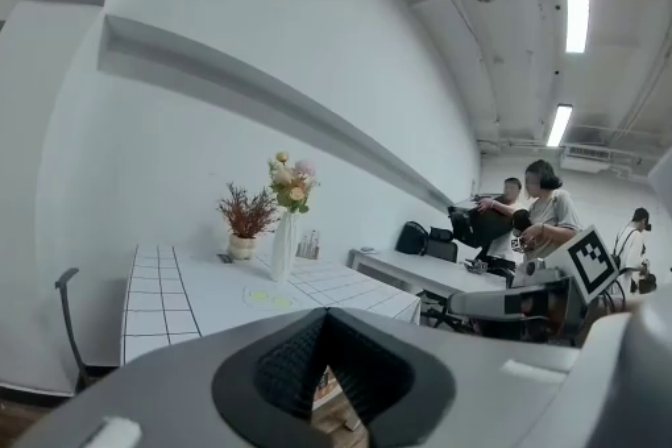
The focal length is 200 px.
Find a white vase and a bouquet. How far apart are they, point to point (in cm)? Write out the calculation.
White vase: at (286, 232), depth ≈ 55.4 cm
Bouquet: at (293, 183), depth ≈ 51.6 cm
Gap in the image plane ≈ 13.5 cm
Depth gap = 55.4 − 51.6 = 3.8 cm
Straight-line distance = √(gap in the image plane² + depth gap²) = √(13.5² + 3.8²) = 14.0 cm
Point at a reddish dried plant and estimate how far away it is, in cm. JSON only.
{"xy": [248, 216], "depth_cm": 66.8}
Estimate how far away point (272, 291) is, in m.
0.498
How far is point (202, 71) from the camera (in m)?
0.634
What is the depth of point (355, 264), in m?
1.422
